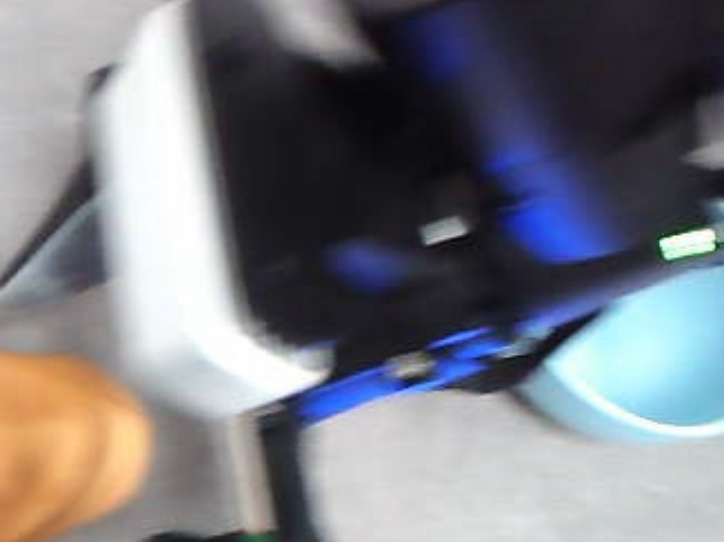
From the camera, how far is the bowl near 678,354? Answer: 0.432 meters
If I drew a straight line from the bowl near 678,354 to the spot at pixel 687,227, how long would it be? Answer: 0.246 meters
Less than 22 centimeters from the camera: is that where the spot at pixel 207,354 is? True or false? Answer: true
